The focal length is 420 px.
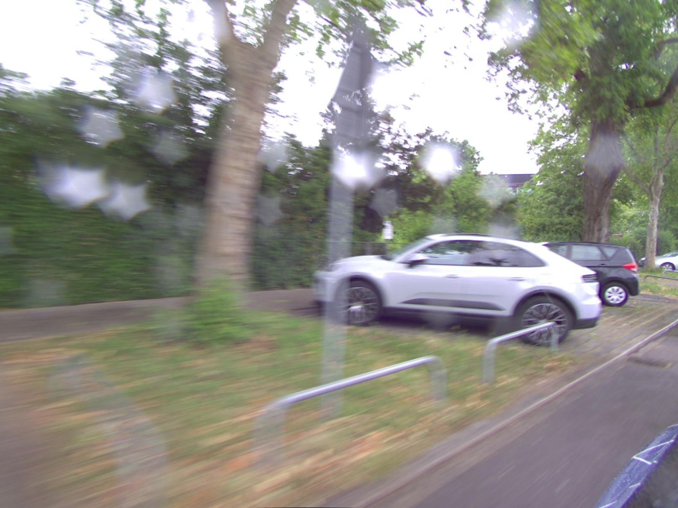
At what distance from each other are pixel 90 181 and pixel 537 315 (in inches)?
326

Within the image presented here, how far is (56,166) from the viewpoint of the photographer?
8.34m

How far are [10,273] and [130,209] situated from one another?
2.30 m

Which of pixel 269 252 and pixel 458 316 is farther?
pixel 269 252

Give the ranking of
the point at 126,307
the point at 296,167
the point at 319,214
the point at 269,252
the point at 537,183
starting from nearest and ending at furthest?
the point at 126,307 → the point at 269,252 → the point at 319,214 → the point at 296,167 → the point at 537,183

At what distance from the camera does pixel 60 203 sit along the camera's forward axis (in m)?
7.42

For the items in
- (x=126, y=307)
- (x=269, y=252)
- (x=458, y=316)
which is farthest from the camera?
(x=269, y=252)

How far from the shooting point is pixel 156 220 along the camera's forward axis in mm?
8484

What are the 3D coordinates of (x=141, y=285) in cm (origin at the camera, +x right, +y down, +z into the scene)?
(-402, 62, 832)

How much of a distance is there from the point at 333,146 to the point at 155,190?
653 centimetres

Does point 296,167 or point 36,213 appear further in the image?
point 296,167

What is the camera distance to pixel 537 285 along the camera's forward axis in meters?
6.68

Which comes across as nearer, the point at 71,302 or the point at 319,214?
the point at 71,302

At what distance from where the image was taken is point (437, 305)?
6.96 m

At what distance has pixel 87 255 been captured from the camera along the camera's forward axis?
7.66 metres

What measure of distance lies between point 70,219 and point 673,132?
28.0 meters

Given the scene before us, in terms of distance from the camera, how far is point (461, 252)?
8420mm

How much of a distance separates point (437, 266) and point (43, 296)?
686 centimetres

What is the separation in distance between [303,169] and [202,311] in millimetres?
9287

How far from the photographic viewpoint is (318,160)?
13.0 m

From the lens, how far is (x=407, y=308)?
703 centimetres

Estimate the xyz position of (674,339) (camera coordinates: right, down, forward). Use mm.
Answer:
(5785, 1420, 7736)

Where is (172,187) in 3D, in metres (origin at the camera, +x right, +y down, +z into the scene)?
(-3.54, -1.37, 8.70)
